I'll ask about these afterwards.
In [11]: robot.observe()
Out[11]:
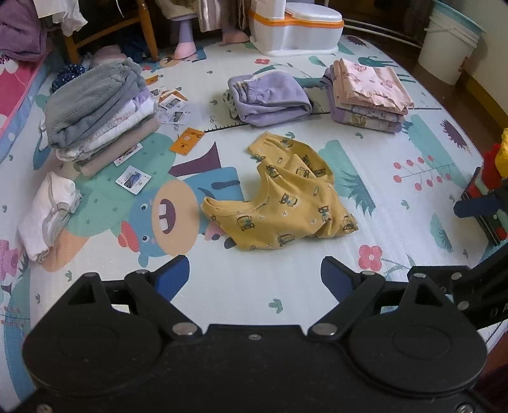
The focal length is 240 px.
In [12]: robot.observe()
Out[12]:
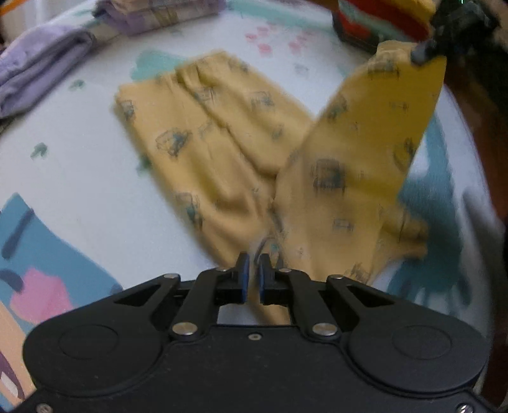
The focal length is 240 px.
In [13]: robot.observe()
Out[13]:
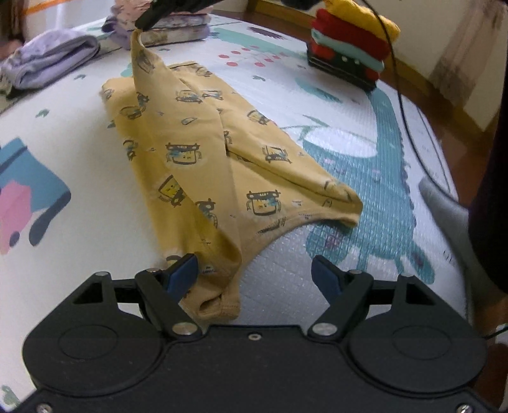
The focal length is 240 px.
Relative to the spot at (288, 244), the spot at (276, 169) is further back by 3.3 cm.
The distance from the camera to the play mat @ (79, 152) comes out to 19.4 cm.
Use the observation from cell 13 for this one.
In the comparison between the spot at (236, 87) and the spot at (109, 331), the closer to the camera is the spot at (109, 331).
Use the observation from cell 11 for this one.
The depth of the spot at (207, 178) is 49.3 cm.
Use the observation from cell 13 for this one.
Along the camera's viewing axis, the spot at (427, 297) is 6.7 cm out.
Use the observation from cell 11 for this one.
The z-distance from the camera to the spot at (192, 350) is 5.1 cm.
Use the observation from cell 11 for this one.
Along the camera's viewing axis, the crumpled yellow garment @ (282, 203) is 40.2 cm out.
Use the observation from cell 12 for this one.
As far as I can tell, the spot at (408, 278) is 19.0 cm from the camera.
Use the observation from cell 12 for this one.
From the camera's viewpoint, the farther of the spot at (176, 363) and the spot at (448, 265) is the spot at (448, 265).
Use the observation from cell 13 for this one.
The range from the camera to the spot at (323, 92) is 41.8 cm.
